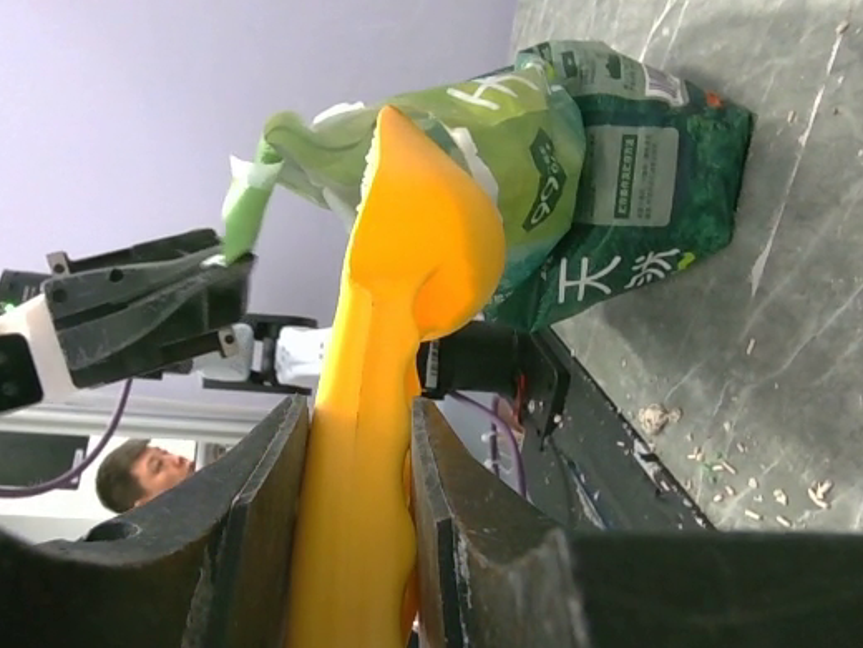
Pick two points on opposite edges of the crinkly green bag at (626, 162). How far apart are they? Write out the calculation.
Physical size ≈ 11.3 cm
Edges: (610, 297), (639, 64)
Size in the image = √((639 − 610)² + (297 − 64)²) = 235 px
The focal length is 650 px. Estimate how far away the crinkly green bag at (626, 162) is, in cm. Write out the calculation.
Depth = focal length × physical size ÷ size in the image = 650 × 11.3 ÷ 235 = 31.3 cm
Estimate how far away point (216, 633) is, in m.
0.06
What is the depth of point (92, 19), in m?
0.72
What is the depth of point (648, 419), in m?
0.35
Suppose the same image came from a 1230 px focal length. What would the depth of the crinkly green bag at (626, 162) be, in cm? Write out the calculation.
Depth = focal length × physical size ÷ size in the image = 1230 × 11.3 ÷ 235 = 59.1 cm
